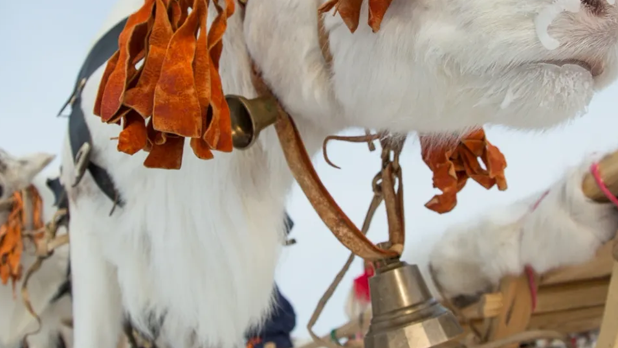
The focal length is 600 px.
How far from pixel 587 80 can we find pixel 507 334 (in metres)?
1.18

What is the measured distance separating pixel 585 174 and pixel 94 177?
1287 millimetres

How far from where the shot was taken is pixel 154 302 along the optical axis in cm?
155

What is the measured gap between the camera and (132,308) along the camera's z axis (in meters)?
1.56

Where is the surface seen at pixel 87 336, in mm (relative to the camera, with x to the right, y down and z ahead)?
(-618, 453, 1675)

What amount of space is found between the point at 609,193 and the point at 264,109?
91cm

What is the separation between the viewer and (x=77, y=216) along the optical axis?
5.56 feet

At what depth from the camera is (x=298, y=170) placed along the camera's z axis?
1.28 metres

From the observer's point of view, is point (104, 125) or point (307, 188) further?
point (104, 125)

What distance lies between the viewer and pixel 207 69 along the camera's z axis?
1077 mm

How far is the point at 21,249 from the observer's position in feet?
10.1

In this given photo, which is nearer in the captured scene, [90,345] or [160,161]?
[160,161]

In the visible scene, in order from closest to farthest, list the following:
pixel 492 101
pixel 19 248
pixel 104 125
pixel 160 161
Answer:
1. pixel 492 101
2. pixel 160 161
3. pixel 104 125
4. pixel 19 248

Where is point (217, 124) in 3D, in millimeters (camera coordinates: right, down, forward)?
(-162, -87, 1067)

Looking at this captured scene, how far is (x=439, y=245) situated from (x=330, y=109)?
1053 millimetres

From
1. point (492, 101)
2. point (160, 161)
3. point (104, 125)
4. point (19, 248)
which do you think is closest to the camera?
point (492, 101)

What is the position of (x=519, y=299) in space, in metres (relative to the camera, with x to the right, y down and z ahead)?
(0.66, 0.39, 1.85)

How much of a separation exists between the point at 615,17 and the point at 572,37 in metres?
0.08

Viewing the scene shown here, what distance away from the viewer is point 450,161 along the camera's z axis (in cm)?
142

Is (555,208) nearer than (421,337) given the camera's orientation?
No

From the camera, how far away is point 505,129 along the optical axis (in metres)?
1.05

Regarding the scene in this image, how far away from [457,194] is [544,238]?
347 mm

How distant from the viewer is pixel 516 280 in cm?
186
